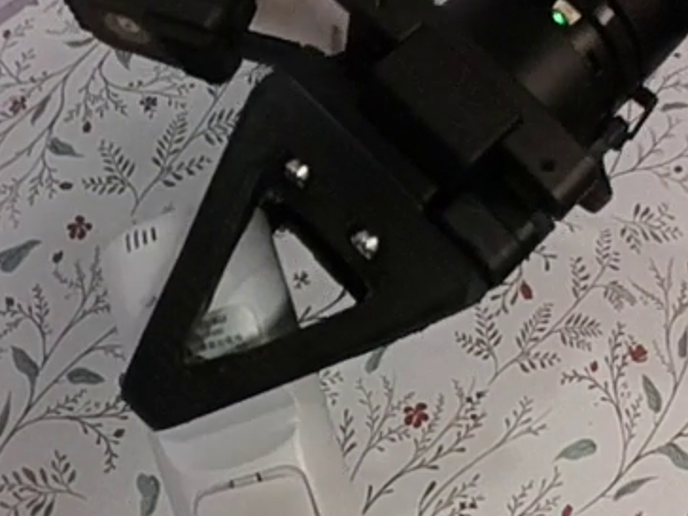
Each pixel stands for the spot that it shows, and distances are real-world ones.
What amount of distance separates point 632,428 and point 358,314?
276mm

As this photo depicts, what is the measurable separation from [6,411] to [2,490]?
0.047 m

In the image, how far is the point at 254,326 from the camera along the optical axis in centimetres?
14.8

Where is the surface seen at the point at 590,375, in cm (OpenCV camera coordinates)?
(14.4, 6.7, 35.4)

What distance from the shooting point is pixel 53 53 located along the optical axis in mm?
461

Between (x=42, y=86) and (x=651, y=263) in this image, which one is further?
(x=42, y=86)

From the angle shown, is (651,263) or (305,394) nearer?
(305,394)

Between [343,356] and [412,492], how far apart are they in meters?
0.213

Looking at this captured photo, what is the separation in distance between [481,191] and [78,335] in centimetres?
29.5

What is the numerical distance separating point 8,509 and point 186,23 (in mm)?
286

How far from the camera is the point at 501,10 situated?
0.151 metres

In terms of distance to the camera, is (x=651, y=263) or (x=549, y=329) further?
(x=651, y=263)

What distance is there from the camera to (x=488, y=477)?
32.5cm

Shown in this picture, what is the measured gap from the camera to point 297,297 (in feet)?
1.213

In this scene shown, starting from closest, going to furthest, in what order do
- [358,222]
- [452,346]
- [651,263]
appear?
[358,222] < [452,346] < [651,263]

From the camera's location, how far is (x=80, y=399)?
335 millimetres

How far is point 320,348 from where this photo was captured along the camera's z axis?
13.6 cm

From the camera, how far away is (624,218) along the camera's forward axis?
1.331 ft

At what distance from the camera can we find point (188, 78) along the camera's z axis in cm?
44.7

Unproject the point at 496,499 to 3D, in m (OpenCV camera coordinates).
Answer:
(0.082, 0.127, 0.320)

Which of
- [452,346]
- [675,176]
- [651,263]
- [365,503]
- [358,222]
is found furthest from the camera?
[675,176]

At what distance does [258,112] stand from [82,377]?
26.3 centimetres

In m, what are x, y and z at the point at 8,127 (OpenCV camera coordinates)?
(-0.245, -0.099, 0.425)
